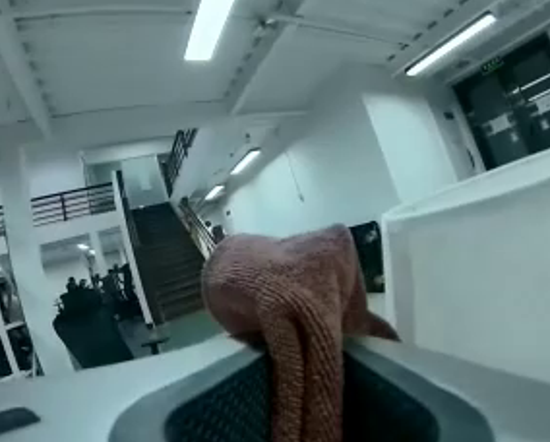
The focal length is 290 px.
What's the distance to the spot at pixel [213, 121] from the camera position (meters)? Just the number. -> 3.32
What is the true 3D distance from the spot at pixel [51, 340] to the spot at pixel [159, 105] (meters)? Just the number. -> 2.57
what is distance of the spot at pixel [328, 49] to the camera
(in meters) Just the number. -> 2.77
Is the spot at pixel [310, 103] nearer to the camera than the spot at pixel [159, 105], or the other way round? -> spot at pixel [159, 105]
